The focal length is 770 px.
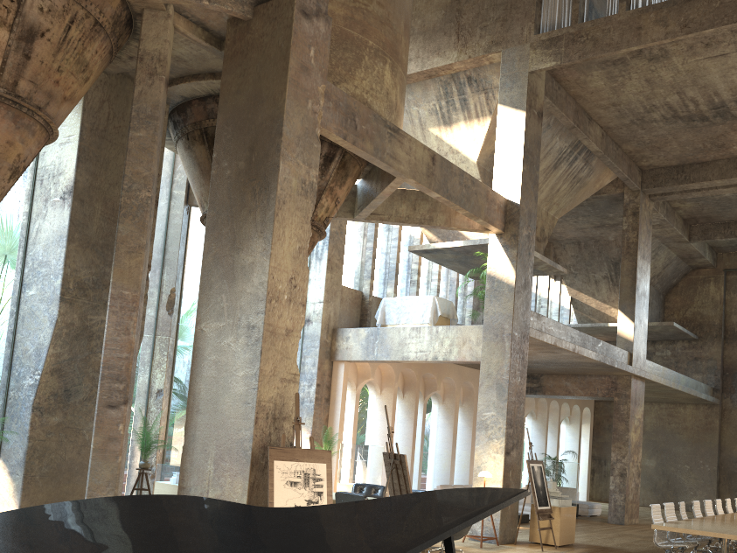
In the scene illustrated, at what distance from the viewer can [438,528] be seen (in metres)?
1.37

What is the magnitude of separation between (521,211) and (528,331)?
224cm

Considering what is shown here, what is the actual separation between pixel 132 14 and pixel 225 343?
13.2 feet

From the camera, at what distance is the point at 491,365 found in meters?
14.0

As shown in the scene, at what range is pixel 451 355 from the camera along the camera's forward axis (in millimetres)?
15034

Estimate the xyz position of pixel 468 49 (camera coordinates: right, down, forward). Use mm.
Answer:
(2001, -4504, 15927)

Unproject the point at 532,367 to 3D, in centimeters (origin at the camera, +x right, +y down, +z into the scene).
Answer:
(425, 234, 1966)

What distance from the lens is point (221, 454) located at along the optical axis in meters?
8.03

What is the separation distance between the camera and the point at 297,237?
28.1 ft

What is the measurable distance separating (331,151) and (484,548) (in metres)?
6.94

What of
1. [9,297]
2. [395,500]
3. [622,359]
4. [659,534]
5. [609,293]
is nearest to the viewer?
[395,500]

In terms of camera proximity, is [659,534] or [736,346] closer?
[659,534]

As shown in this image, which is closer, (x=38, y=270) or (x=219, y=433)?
(x=219, y=433)

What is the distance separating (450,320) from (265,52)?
9.14 m

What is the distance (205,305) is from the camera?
868 cm

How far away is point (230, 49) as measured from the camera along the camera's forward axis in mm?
9314

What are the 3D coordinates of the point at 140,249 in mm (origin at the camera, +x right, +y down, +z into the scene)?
(-2521, -284, 8635)

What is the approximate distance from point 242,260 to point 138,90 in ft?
7.60

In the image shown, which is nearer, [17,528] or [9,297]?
[17,528]

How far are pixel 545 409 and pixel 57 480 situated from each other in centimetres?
1814

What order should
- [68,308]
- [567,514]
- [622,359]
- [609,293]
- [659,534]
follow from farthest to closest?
[609,293], [622,359], [567,514], [659,534], [68,308]

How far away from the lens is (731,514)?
14559 millimetres

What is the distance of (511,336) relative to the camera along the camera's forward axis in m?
13.9
